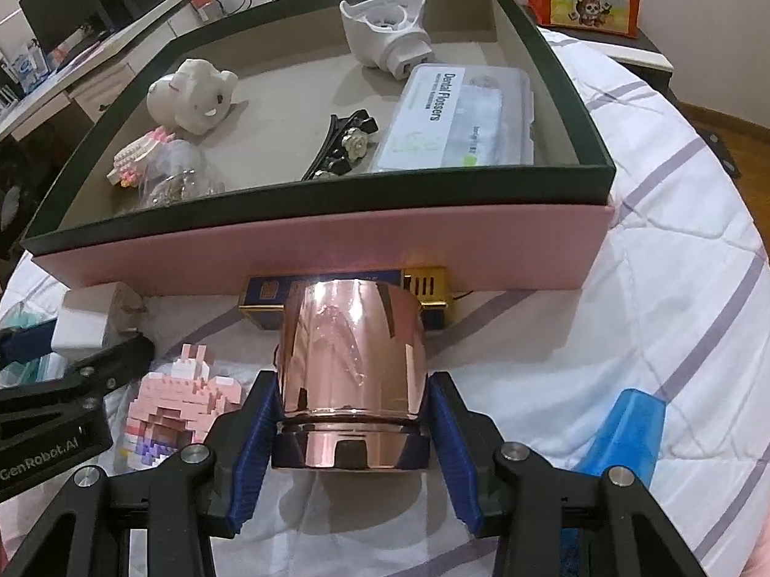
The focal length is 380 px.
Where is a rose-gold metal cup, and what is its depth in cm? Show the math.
Location: (350, 359)
Opposite edges: (278, 372), (426, 377)
Size in pixels = √((426 − 278)² + (377 − 372)²) = 148 px
Actual size ≈ 4.2 cm
Distance = focal length × actual size / size in pixels = 380 × 4.2 / 148 = 10.8 cm
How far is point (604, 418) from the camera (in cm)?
9.9
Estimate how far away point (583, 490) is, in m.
0.06
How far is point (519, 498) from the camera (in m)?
0.06
